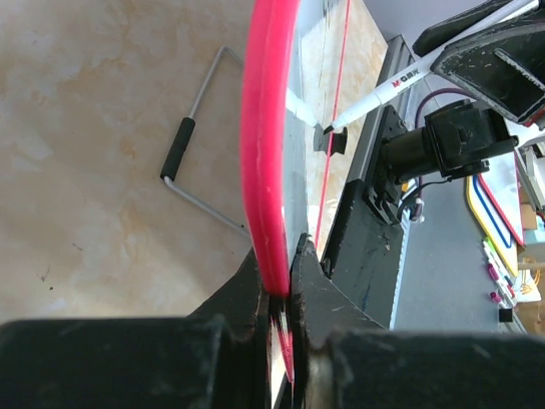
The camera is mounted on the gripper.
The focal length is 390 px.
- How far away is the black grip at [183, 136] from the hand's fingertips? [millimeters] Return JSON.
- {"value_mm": 173}
